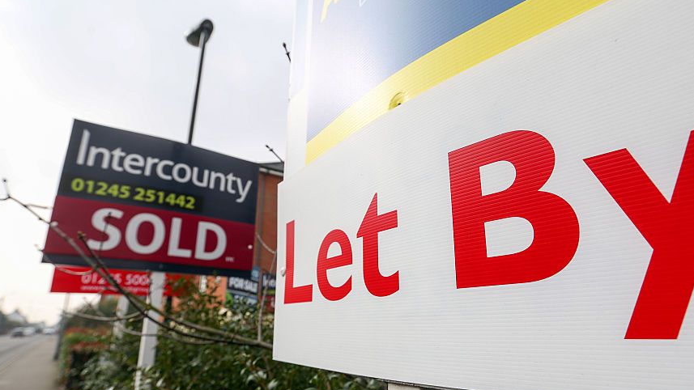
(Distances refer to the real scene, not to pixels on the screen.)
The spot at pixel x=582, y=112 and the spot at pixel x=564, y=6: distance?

6.4 in

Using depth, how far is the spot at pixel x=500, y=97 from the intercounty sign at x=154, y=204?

55.5 in

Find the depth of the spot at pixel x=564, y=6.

25.0 in

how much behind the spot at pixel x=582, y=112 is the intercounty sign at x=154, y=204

42.7 in

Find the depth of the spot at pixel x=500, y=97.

25.2 in

